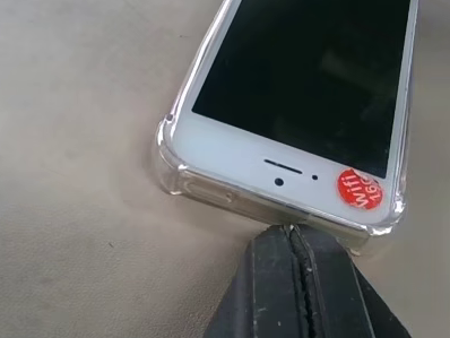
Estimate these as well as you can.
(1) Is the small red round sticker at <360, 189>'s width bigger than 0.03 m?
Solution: No.
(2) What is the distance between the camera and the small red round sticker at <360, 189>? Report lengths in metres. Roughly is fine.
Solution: 0.11 m.
